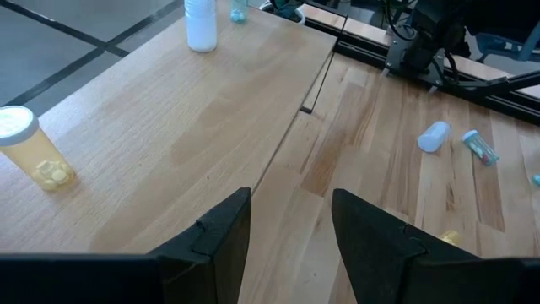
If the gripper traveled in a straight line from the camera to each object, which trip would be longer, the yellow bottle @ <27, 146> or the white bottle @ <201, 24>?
The white bottle
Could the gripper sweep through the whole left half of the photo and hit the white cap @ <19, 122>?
Yes
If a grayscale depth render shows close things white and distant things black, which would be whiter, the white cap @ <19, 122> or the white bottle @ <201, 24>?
The white cap
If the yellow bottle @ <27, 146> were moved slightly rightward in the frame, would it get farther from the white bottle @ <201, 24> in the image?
No
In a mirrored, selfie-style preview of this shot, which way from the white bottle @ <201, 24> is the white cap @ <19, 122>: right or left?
Right
